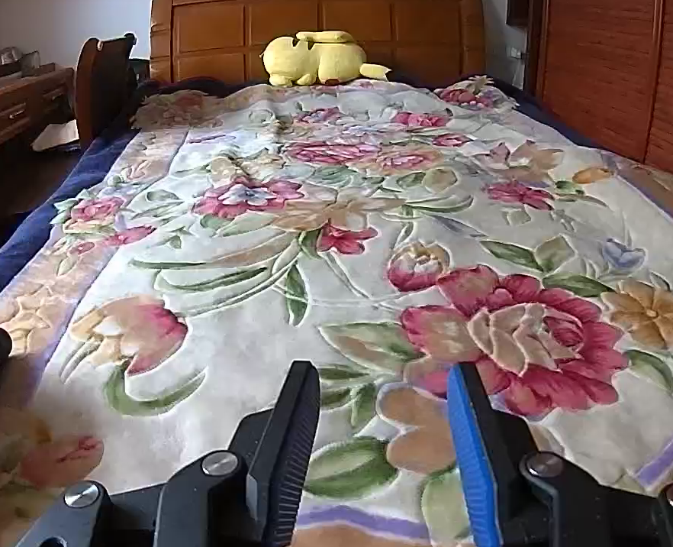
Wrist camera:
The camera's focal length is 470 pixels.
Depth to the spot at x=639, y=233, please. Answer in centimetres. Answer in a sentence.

The spot at x=639, y=233 is at a depth of 68.3cm.

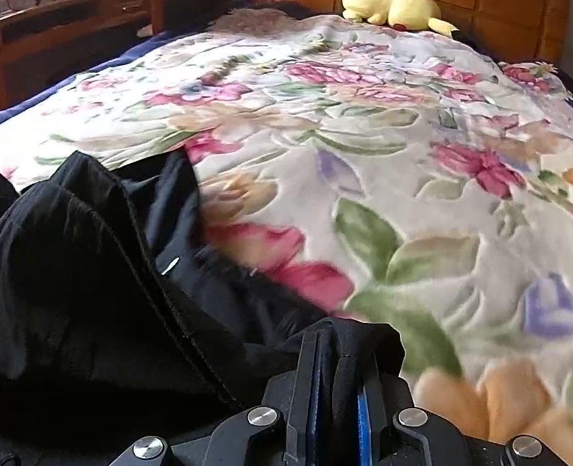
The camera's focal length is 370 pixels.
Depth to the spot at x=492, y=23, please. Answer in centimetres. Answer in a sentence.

The spot at x=492, y=23 is at a depth of 119.7cm.

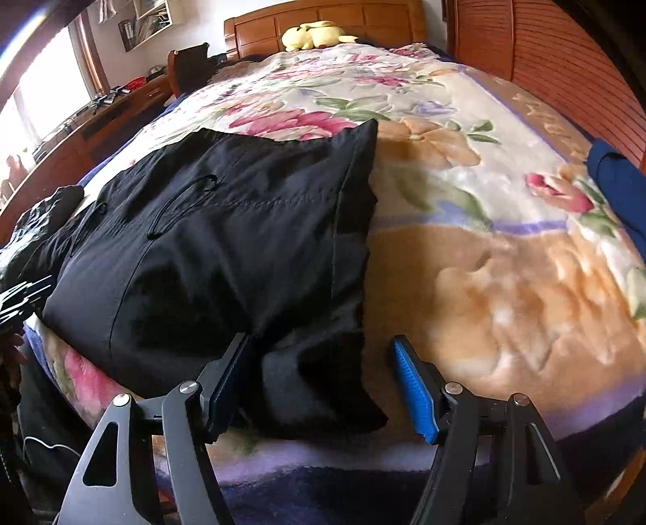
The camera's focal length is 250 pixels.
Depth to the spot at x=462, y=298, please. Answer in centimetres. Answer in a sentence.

The spot at x=462, y=298 is at a depth of 13.9cm.

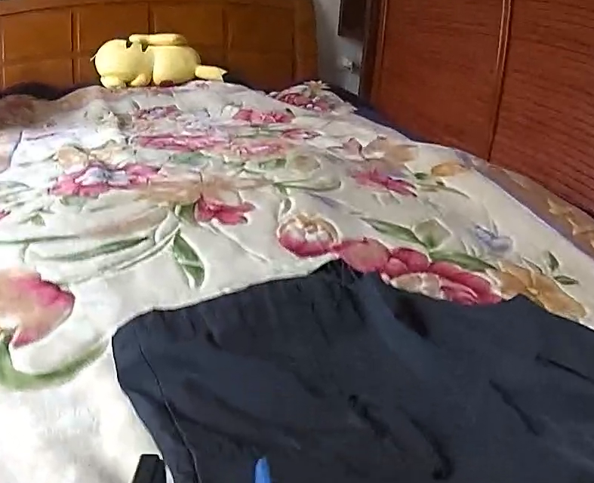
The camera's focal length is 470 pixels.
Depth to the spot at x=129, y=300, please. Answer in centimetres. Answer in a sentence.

The spot at x=129, y=300 is at a depth of 41.4cm.

